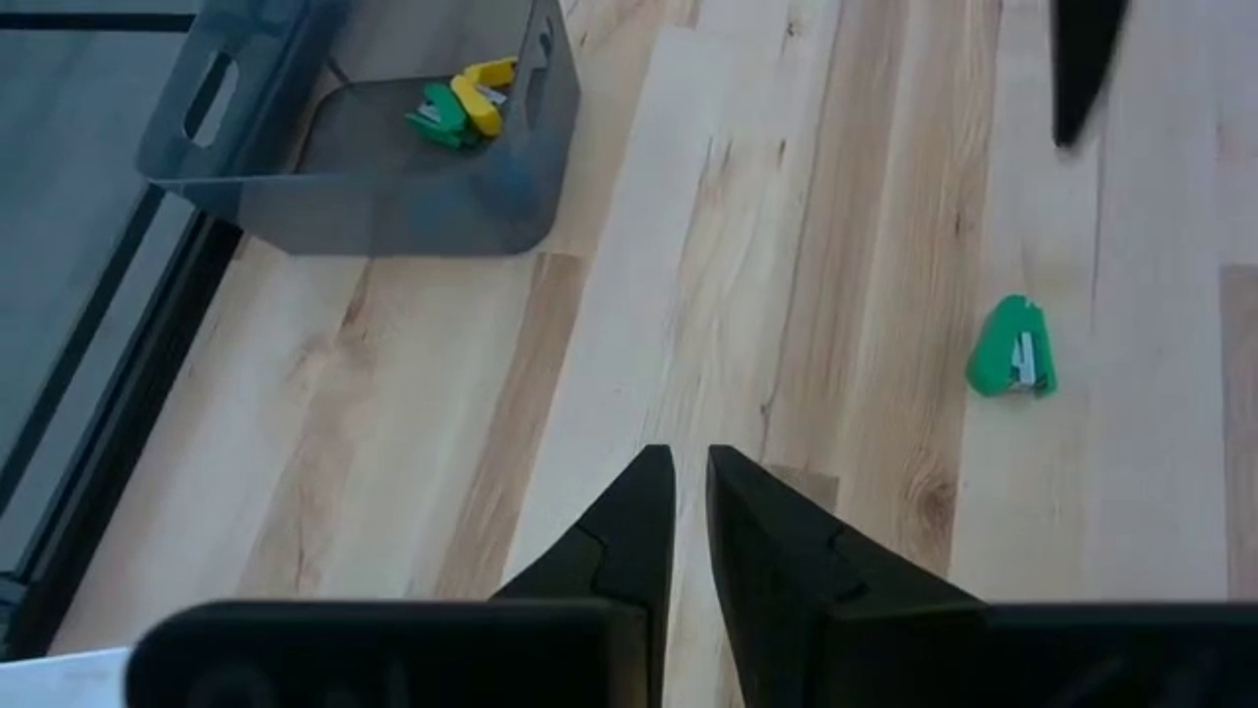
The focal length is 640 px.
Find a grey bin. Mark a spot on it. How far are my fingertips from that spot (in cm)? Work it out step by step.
Where the fingertips would meet: pixel (692, 471), depth ~ 11.0 cm
Grey bin: pixel (356, 195), depth ~ 29.1 cm
Ahead = object depth - fingertip depth = 29.1 - 11.0 = 18.1 cm
Right of the fingertips ~ -13.7 cm
Down from the fingertips ~ -9.5 cm
Straight-line distance = sqrt(ahead**2 + right**2 + down**2) = sqrt(18.1**2 + (-13.7)**2 + (-9.5)**2) = 24.6 cm
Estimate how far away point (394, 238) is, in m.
0.328
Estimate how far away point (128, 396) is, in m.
0.339
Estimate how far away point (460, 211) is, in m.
0.294
